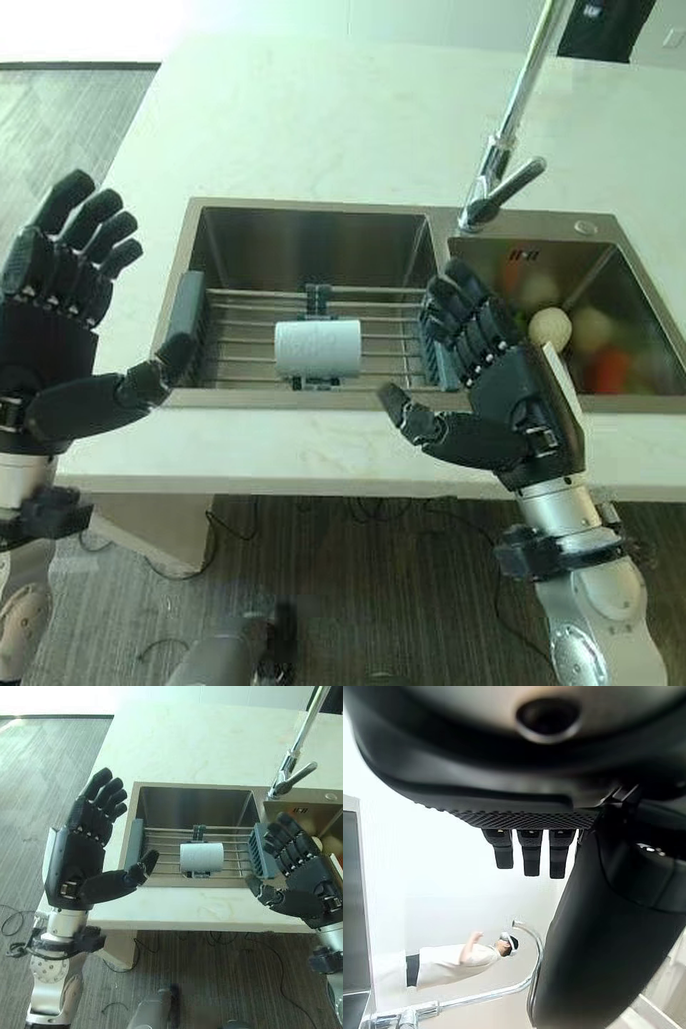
Let me know the depth of pixel 353,865. Give it in inches. 17.1 inches.
Compare pixel 594,998 with pixel 348,872: which one is closer to the camera? Pixel 594,998.
Where along the depth axis is pixel 615,974, counting from the camera in inches? 2.8 inches.
How far into the scene is pixel 610,985, counting from the camera in inches? 2.9 inches.
What's the depth to pixel 476,803 in inches? 2.9 inches.
